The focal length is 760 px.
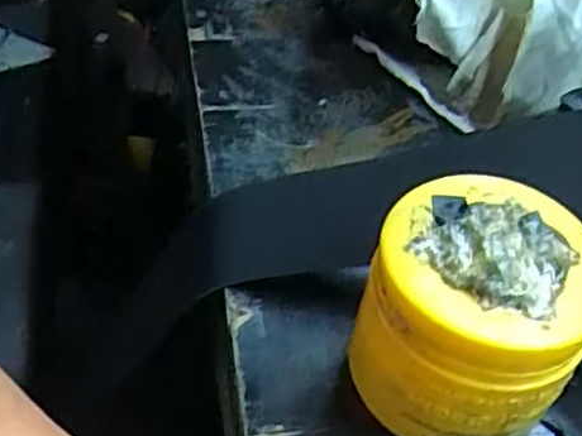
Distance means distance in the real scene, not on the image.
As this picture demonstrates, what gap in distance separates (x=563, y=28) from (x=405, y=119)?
0.360 ft

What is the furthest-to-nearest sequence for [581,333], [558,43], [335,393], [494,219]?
[558,43]
[335,393]
[494,219]
[581,333]

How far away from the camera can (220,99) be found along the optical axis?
50.2 centimetres

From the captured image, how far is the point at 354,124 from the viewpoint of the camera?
0.496 metres

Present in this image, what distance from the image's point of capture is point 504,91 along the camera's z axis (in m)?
0.476

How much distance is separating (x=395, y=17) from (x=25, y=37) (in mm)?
611

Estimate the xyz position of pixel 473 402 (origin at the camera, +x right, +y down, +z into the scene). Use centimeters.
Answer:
(7.2, 7.2, 29.6)

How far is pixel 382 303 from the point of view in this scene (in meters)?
0.306

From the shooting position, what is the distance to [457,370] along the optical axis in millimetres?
290

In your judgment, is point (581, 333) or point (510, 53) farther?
point (510, 53)

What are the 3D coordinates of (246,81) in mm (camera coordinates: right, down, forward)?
(-31, -93, 521)

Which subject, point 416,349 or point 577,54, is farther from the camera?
point 577,54

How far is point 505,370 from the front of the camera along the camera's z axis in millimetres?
283

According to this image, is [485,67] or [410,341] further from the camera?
[485,67]

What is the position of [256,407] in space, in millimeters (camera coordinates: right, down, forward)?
(-16, 88, 350)

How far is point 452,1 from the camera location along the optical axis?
480mm

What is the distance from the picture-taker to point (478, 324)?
0.280 m

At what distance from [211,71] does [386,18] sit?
0.125m

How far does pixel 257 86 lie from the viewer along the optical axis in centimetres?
51.5

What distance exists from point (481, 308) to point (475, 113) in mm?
243

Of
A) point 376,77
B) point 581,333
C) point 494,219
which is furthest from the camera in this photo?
point 376,77

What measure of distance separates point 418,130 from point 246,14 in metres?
0.158

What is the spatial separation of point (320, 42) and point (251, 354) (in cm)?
27.0
